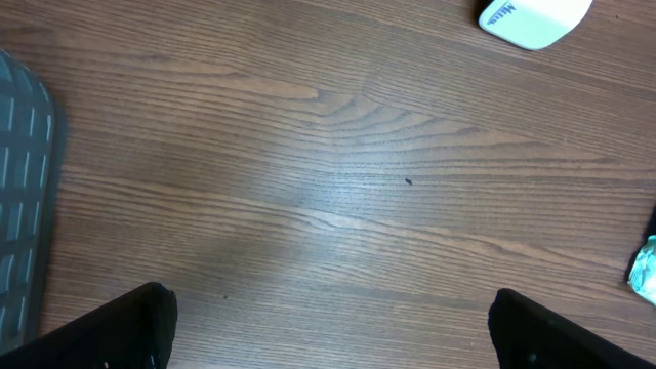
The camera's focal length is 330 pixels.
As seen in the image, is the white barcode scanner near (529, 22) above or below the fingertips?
above
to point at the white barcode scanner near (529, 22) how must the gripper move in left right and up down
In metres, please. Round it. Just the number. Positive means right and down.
[0.21, -0.07]
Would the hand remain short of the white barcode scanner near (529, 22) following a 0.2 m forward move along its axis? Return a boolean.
true
